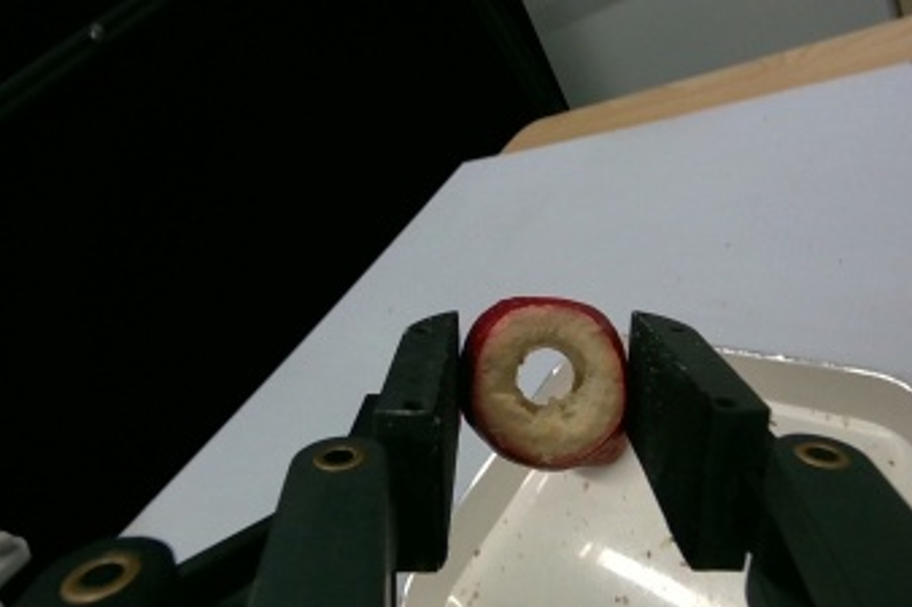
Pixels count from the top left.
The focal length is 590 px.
Query: depth from camera for the tray at (565,573)
Result: 0.207 m
Query: Could you tell me the width of the cored hawthorn slice at (557,435)?
Result: 0.022 m
